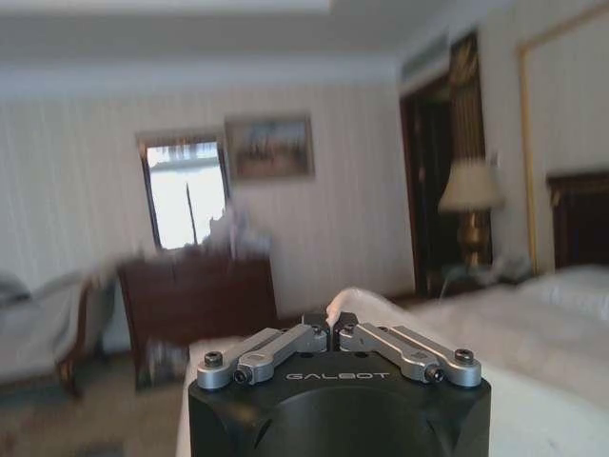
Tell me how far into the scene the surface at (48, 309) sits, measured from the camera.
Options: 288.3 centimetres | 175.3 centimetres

288.3 centimetres

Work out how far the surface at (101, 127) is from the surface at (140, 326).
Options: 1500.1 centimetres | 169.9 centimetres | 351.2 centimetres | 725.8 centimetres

169.9 centimetres

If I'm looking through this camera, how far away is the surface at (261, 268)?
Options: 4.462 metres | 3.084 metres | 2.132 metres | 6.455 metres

3.084 metres

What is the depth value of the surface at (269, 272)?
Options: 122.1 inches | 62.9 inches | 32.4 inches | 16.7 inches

122.1 inches

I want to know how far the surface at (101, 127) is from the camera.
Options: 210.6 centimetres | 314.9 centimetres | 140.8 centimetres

314.9 centimetres

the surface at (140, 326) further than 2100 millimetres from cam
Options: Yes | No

Yes

